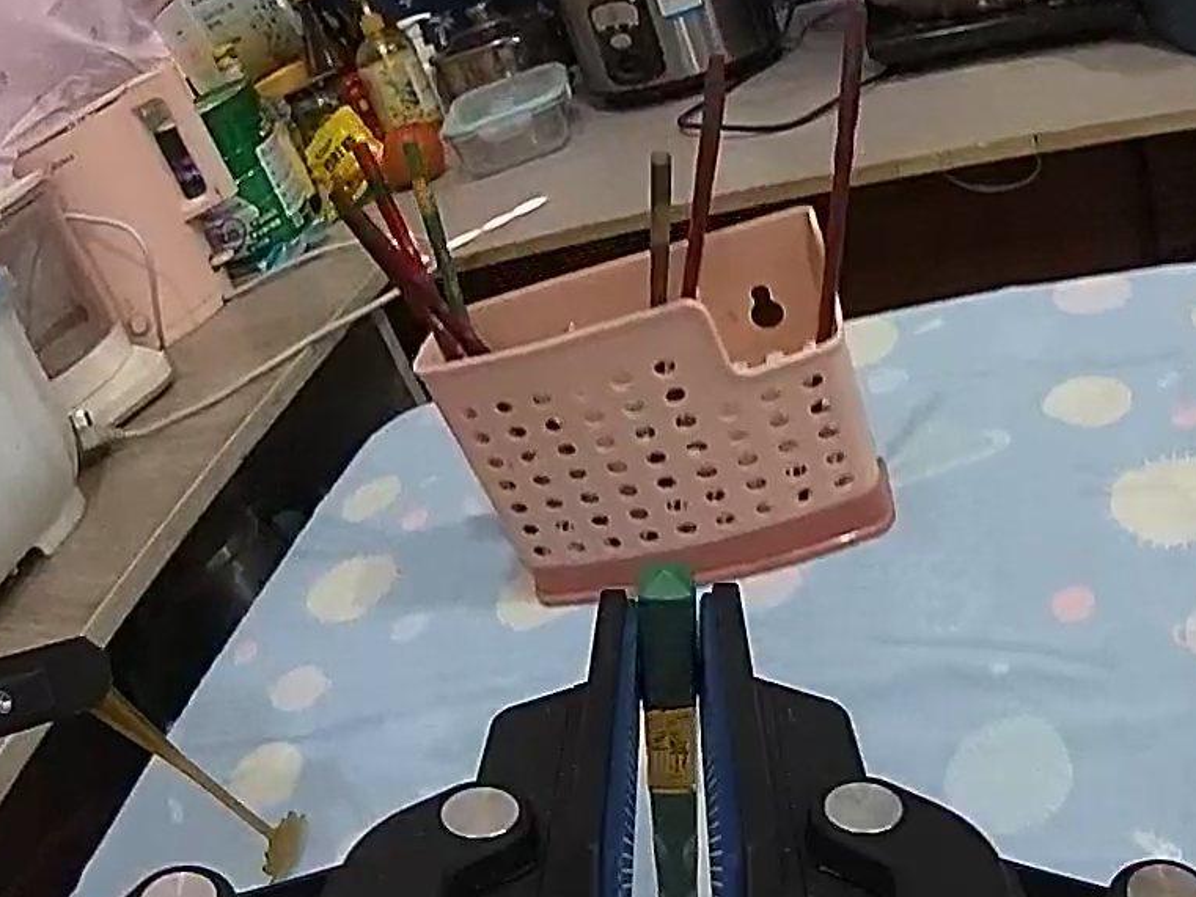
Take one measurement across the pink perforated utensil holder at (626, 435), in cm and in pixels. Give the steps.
Physical span: about 17.9 cm
Edges: (475, 473), (852, 368)
Apparent span = sqrt((852 - 475)^2 + (473 - 368)^2) = 391 px
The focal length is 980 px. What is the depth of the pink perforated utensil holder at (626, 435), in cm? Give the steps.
Depth = focal length * physical span / apparent span = 980 * 17.9 / 391 = 44.9 cm
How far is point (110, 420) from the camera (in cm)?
70.2
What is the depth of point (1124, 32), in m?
0.855
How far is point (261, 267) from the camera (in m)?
0.996
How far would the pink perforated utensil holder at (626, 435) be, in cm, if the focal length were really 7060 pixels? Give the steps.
Depth = focal length * physical span / apparent span = 7060 * 17.9 / 391 = 323.2 cm
